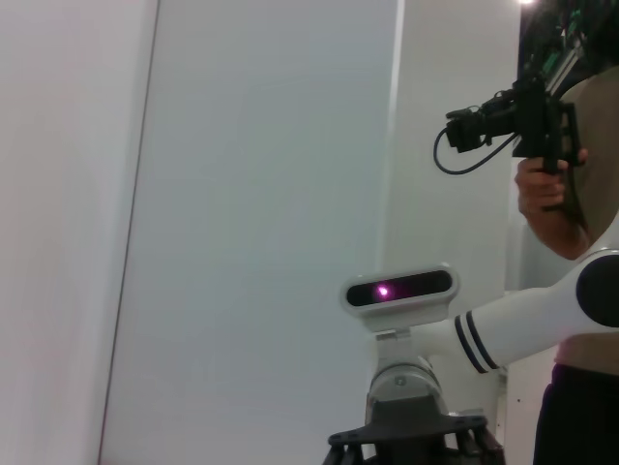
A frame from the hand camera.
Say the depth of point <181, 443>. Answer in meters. Roughly 0.866 m from the viewpoint.
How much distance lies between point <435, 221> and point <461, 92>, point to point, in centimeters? That's roughly 45.2 cm.
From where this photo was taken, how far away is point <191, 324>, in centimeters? Roughly 89.0 cm.
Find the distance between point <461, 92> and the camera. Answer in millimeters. Roughly 1960 mm.
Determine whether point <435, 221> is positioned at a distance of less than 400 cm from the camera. yep
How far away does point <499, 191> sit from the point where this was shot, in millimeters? 1856 mm from the camera.
